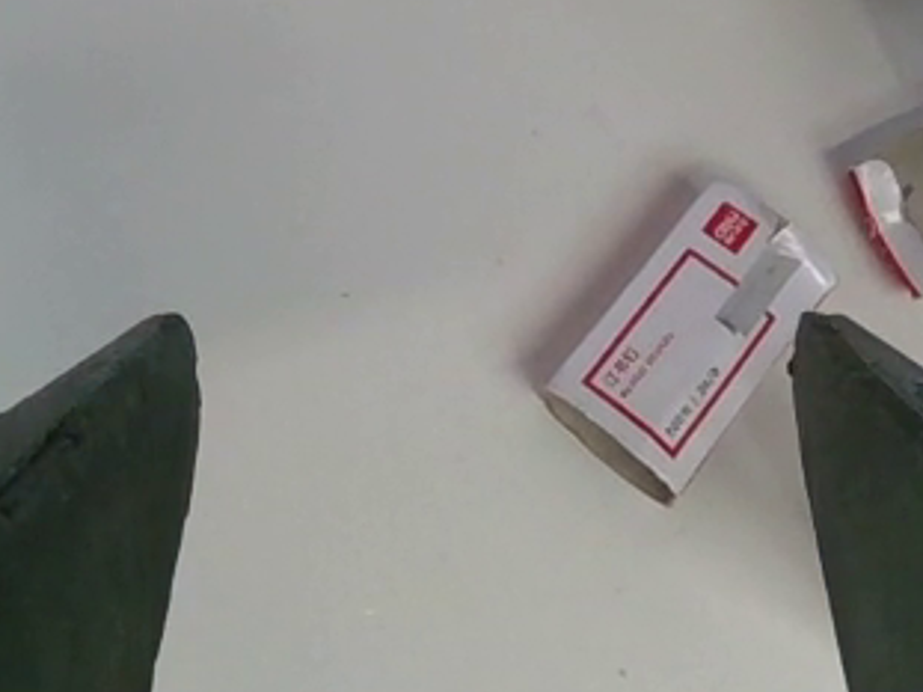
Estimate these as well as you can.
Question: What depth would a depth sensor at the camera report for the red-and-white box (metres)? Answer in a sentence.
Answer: I'd estimate 0.287 m.

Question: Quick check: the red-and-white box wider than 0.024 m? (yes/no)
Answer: yes

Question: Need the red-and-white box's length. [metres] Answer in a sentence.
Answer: I'd say 0.069 m.

